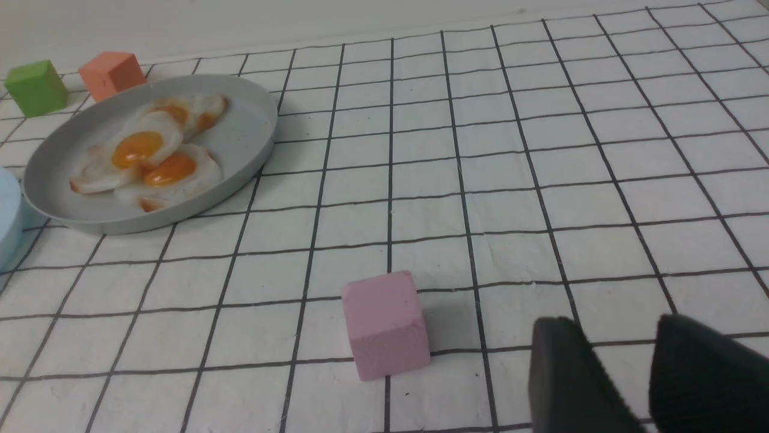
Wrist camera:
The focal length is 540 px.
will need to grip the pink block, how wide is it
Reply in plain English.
The true width of the pink block is 34 millimeters.

